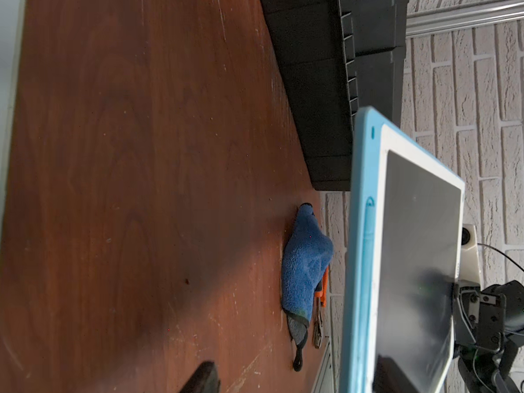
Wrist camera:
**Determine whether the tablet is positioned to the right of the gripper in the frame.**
yep

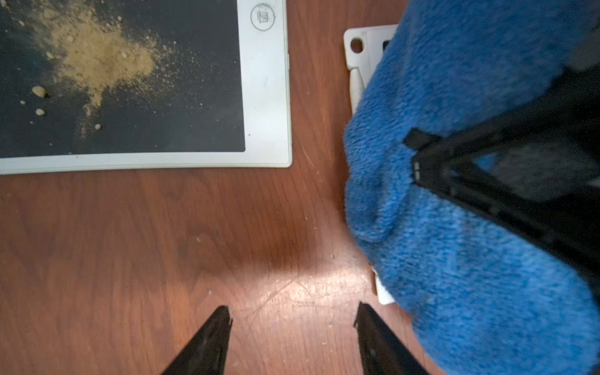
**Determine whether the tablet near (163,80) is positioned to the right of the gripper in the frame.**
nope

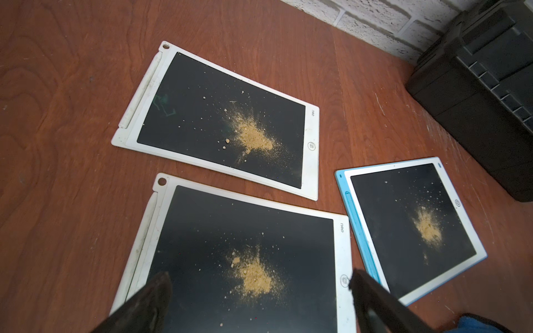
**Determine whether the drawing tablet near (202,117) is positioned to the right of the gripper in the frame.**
nope

